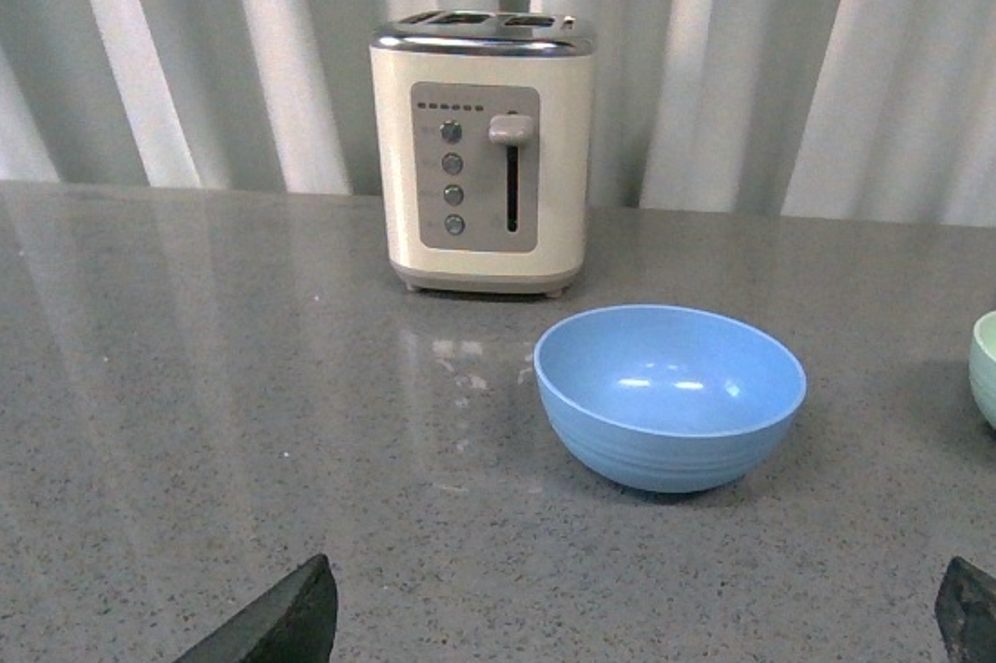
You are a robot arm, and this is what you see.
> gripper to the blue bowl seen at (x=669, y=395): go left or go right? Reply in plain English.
With respect to the fingers, the blue bowl is located on the right.
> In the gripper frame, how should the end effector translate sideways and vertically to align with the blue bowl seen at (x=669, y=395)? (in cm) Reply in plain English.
In the gripper's own frame, pointing the fingers straight at the blue bowl seen at (x=669, y=395) calls for a shift of 5.4 cm right and 12.6 cm down.
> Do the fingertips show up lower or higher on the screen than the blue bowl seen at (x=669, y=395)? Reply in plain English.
The fingertips are lower in the photo.
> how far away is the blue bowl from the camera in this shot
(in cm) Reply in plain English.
Measured from the camera, the blue bowl is 42.6 cm away.
